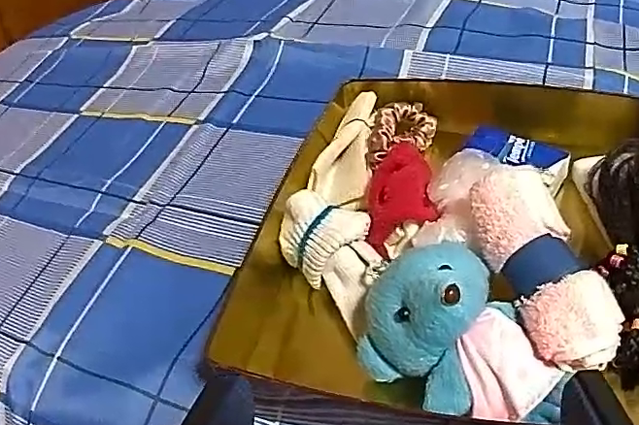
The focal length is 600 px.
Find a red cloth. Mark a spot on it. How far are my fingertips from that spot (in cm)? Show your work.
Where the fingertips would meet: at (403, 376), depth ≈ 13.1 cm
Red cloth: at (405, 187), depth ≈ 39.4 cm
Ahead = object depth - fingertip depth = 39.4 - 13.1 = 26.3 cm
Right of the fingertips ≈ 0.1 cm
Down from the fingertips ≈ -5.6 cm
Total distance = √(ahead² + right² + down²) = √(26.3² + 0.1² + (-5.6)²) = 26.9 cm
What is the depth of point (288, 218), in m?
0.38
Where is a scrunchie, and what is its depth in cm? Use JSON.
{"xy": [405, 124], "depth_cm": 47.2}
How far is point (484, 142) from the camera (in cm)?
43.4
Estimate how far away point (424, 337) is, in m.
0.30
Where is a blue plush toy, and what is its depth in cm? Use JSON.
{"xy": [424, 304], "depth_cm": 29.5}
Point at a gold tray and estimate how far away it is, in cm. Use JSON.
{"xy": [290, 328], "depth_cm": 37.0}
